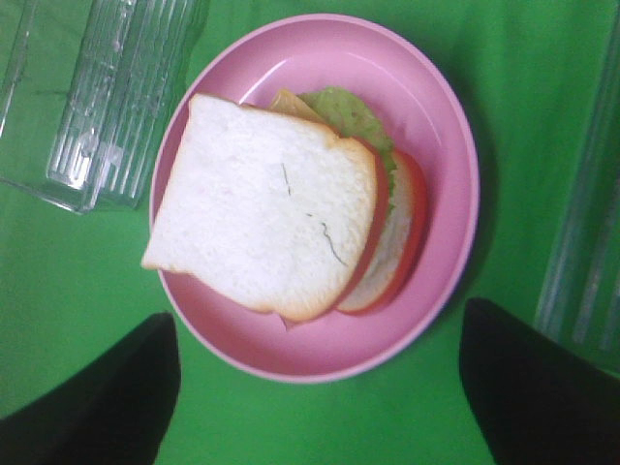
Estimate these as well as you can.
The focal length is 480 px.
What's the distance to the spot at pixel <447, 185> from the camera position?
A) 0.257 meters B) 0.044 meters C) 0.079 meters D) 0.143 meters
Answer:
A
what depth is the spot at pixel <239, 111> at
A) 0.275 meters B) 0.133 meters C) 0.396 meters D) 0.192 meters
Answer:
A
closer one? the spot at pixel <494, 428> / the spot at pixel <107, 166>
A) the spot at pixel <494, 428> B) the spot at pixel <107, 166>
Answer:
A
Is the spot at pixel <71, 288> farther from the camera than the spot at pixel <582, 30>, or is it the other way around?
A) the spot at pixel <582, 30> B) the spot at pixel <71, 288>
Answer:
B
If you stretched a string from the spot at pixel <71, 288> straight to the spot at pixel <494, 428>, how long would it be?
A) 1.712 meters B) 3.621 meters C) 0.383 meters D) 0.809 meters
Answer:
C
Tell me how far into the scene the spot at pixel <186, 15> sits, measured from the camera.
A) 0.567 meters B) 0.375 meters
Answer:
B
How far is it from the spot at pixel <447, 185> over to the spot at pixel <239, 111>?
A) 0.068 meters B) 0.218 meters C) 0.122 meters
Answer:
C
